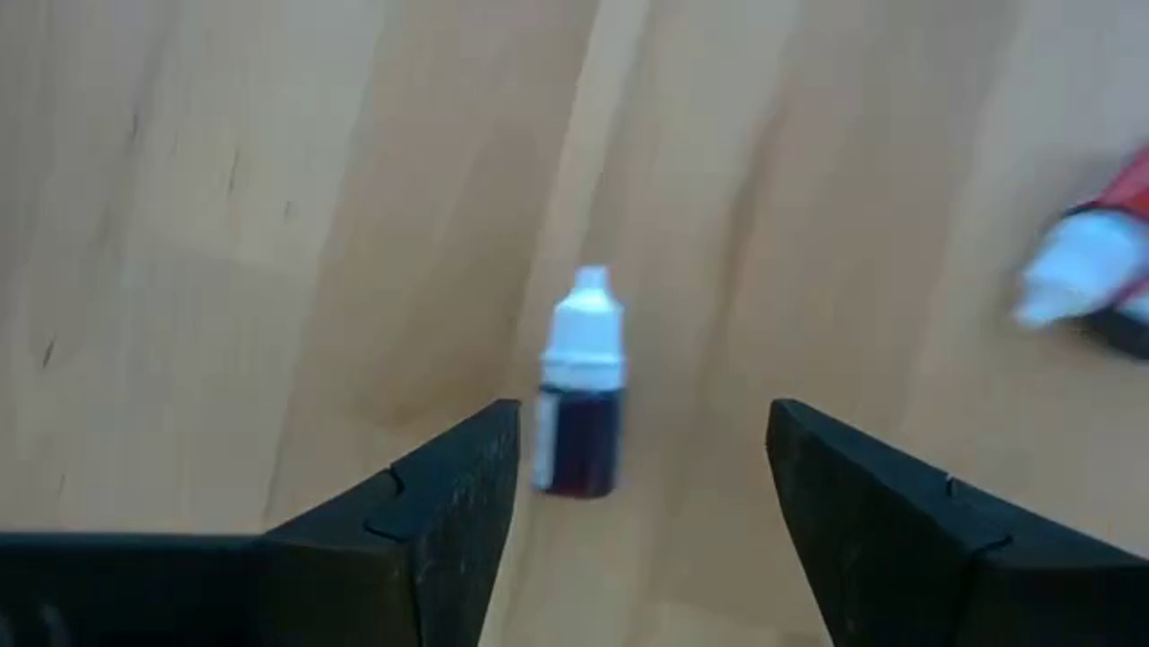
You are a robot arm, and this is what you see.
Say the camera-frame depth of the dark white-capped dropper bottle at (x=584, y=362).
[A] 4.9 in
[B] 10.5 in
A
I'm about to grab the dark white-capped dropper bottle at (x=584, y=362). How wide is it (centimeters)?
1.8 cm
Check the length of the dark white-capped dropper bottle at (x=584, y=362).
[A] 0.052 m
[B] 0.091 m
A
